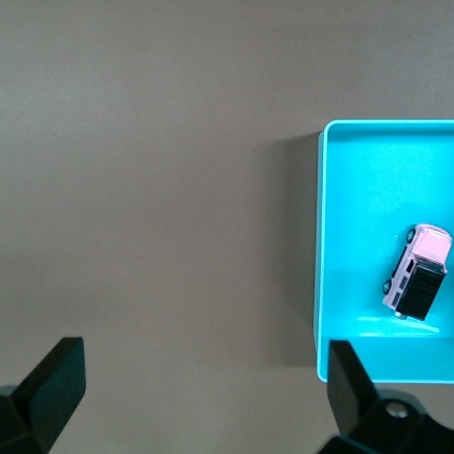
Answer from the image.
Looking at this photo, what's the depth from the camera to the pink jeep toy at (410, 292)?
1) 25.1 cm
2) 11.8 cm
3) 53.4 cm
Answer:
3) 53.4 cm
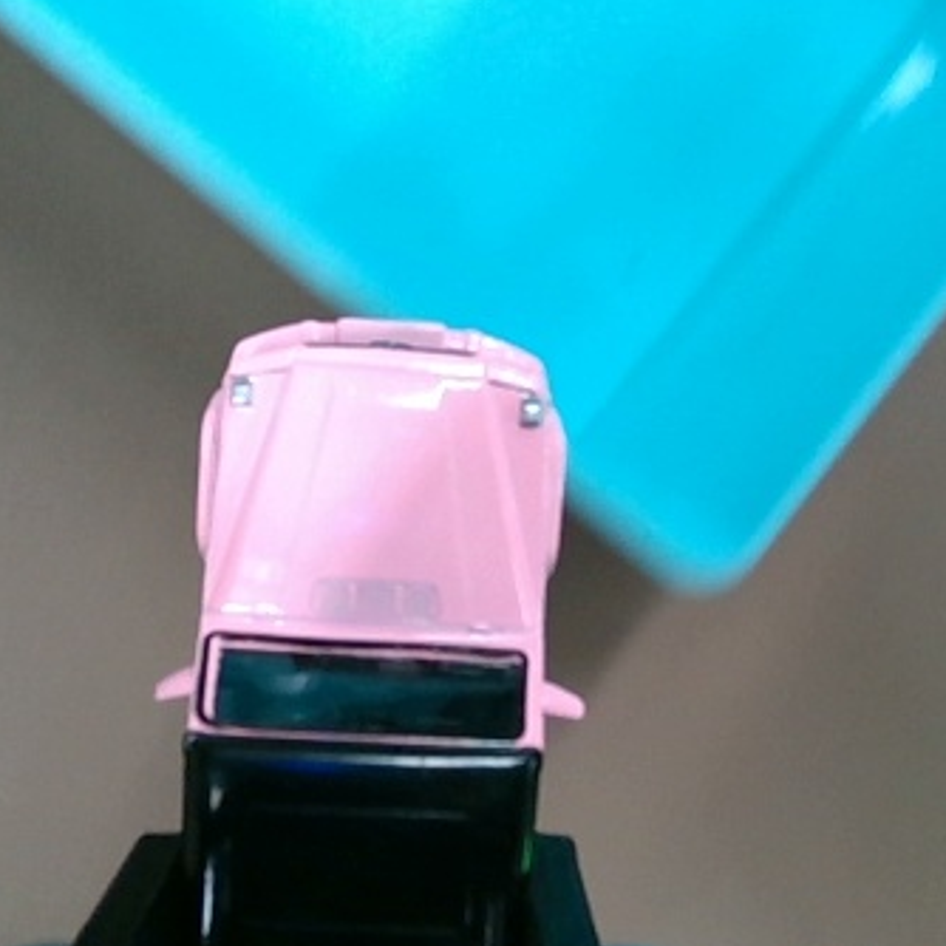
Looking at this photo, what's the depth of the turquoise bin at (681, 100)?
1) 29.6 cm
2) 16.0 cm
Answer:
1) 29.6 cm
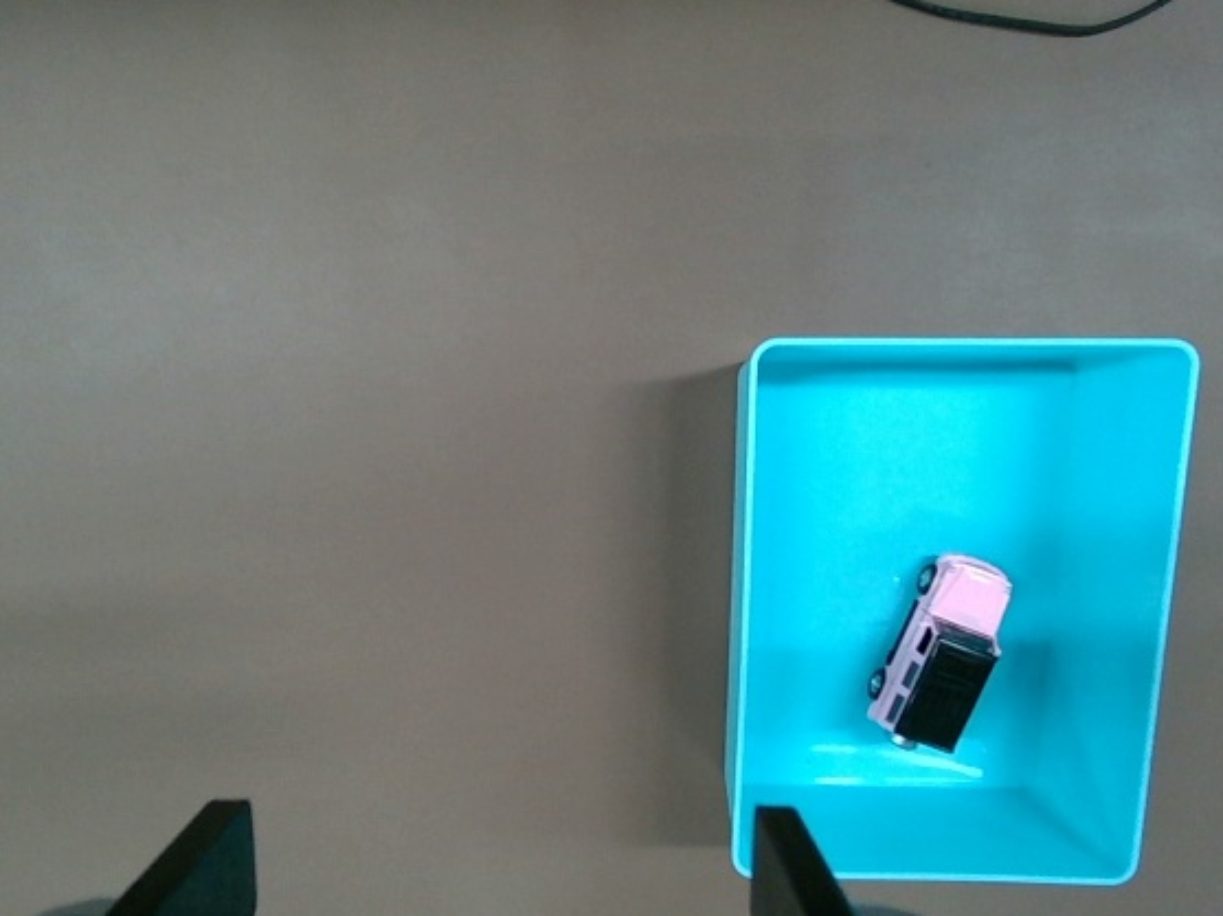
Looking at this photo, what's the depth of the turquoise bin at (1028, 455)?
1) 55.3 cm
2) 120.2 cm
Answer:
1) 55.3 cm
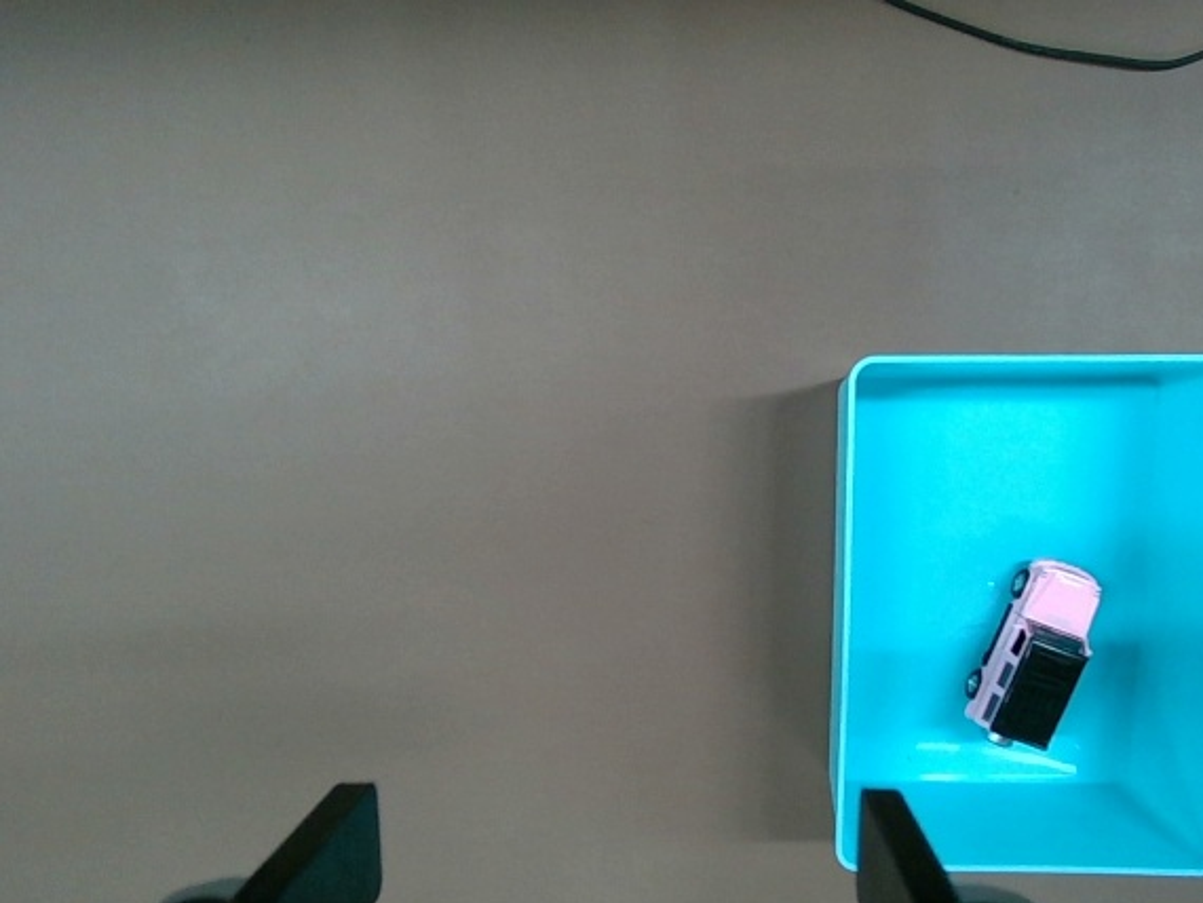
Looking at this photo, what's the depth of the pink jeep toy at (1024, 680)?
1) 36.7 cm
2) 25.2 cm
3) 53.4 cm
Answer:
3) 53.4 cm
